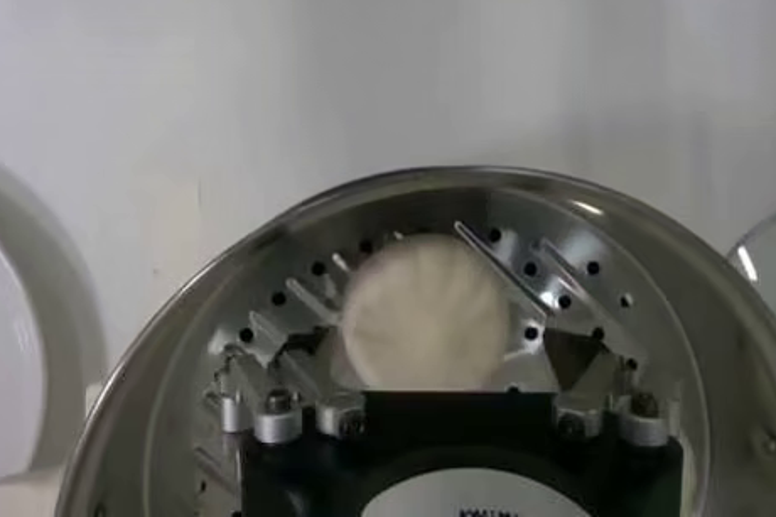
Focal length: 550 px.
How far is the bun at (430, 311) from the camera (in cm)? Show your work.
True span ≈ 7.2 cm
Endpoints: (343, 311), (510, 311)
Span in pixels = 510 - 343 = 167 px
Distance from the camera = focal length × true span / span in pixels = 550 × 7.2 / 167 = 23.7 cm
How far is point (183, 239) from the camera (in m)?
0.392
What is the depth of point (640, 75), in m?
0.434
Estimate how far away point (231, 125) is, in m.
0.394
